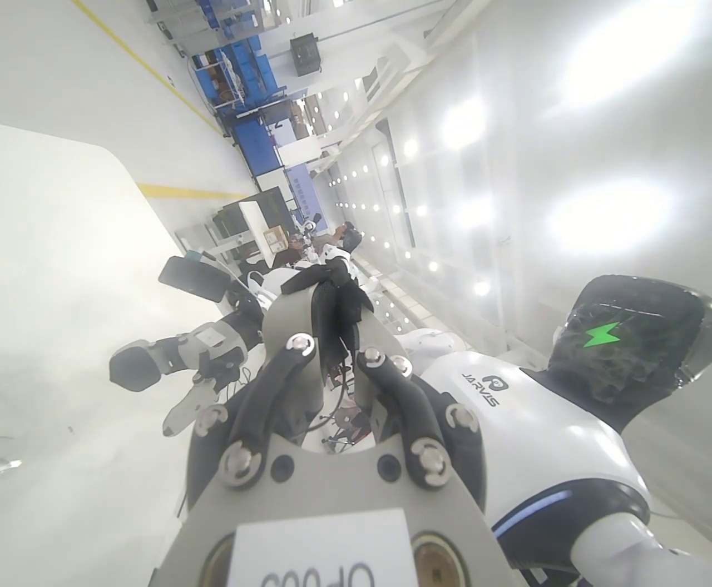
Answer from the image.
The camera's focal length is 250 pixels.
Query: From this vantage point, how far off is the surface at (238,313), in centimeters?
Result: Somewhere near 32.4 centimeters.
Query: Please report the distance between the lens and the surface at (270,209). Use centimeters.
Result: The surface at (270,209) sits about 310.1 centimeters away.
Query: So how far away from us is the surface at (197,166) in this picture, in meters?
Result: 3.189 meters, roughly.
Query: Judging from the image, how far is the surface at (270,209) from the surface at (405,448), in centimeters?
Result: Straight line: 334.9 centimeters.
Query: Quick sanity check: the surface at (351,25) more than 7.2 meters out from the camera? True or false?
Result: False.
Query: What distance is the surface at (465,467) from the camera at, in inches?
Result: The camera is 2.5 inches from the surface at (465,467).
